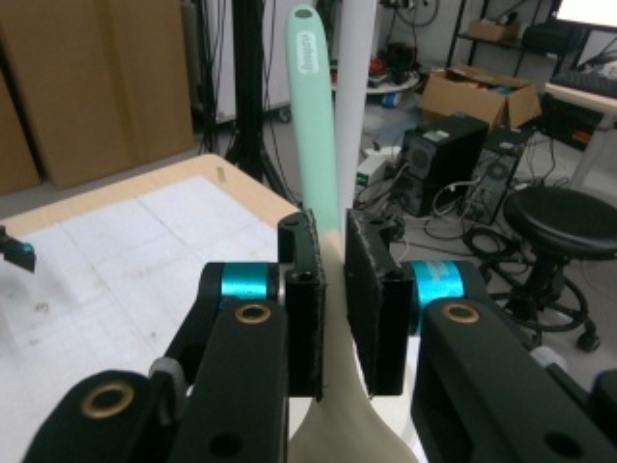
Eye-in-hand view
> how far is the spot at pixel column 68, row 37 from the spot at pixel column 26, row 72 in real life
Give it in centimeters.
Roughly 21.5 cm in a straight line.
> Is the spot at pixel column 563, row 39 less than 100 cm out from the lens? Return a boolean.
False
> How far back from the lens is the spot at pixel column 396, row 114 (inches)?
Around 113.8 in.
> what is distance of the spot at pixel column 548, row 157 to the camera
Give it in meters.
About 2.425 m from the camera.
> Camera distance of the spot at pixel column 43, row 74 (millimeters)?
About 1601 mm.
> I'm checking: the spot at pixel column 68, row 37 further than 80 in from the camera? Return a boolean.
False
